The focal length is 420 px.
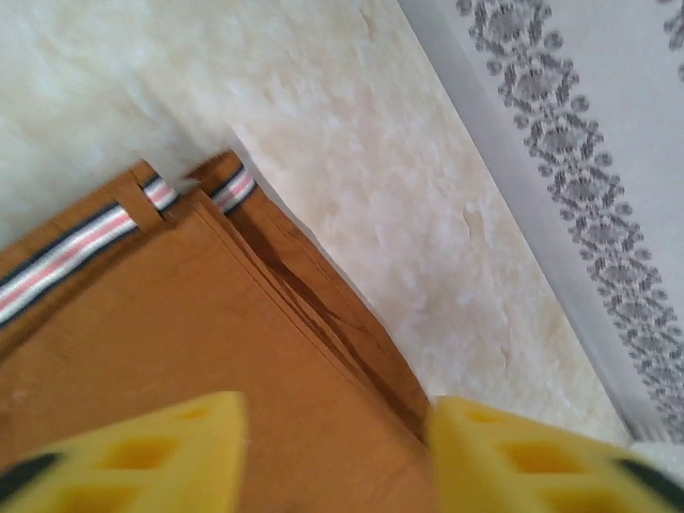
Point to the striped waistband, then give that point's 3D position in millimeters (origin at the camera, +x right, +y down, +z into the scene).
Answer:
(75, 251), at (-125, -4, 201)

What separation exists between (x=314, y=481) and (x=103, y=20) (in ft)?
1.110

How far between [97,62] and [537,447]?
0.298m

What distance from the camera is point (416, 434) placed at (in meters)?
0.360

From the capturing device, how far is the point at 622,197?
0.397 meters

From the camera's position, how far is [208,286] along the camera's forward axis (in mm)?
242

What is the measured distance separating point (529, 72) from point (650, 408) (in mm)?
522

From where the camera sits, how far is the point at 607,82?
1.096ft

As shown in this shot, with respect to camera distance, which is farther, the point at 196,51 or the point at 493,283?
the point at 493,283

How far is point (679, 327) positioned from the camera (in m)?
0.464

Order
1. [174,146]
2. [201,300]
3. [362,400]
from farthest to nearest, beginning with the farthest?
[362,400] → [174,146] → [201,300]

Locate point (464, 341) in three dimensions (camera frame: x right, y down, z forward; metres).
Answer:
(0.132, 0.083, 0.428)

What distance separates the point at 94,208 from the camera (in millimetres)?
203

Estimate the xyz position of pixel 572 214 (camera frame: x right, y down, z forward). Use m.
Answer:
(0.254, -0.049, 0.447)

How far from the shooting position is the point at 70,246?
199 mm

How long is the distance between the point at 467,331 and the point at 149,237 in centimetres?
32.7

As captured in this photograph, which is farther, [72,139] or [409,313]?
[409,313]

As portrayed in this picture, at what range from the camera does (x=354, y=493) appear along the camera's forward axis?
32.4 cm
